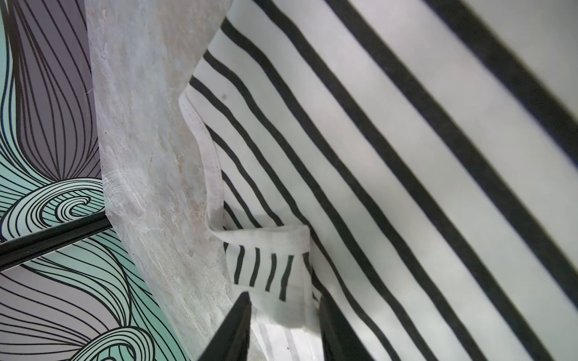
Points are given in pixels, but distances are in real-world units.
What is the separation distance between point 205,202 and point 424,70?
0.165m

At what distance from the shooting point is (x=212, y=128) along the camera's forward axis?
136 mm

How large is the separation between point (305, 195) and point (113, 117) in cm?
26.5

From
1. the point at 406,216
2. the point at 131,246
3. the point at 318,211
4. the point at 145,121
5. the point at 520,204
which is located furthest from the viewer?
the point at 131,246

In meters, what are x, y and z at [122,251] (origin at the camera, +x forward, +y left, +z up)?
(0.450, 0.366, -0.143)

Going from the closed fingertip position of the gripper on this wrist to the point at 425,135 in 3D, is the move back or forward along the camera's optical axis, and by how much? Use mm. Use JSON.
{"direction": "back", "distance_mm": 25}

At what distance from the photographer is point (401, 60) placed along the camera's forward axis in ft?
0.222

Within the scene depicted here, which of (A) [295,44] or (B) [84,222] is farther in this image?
(B) [84,222]

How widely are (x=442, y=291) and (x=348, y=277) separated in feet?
0.132

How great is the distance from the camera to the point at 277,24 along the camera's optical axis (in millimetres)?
88

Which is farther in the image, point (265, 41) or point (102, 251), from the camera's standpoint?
point (102, 251)

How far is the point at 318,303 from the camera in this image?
4.76 inches

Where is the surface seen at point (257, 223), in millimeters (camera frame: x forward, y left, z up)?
(139, 20, -27)

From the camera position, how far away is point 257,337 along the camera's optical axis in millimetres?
178

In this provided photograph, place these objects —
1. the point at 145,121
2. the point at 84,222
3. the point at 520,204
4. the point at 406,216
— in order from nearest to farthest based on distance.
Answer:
the point at 520,204 → the point at 406,216 → the point at 145,121 → the point at 84,222

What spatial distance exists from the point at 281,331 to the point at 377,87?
0.538 feet

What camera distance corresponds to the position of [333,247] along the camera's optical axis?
0.108 meters

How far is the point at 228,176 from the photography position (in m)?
0.142

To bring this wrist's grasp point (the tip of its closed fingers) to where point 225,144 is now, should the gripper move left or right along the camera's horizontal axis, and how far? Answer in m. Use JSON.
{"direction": "left", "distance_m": 0.040}

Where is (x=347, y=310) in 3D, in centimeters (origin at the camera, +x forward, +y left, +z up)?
(11.5, -3.5, -6.8)

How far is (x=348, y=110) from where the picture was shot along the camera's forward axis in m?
0.082

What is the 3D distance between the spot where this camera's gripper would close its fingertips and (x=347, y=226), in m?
0.043

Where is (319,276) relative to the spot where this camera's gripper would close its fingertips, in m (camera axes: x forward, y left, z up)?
(0.025, -0.019, -0.002)

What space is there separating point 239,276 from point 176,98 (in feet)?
0.433

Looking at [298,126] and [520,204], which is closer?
[520,204]

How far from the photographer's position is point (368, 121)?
3.12 inches

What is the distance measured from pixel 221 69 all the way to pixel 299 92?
0.054m
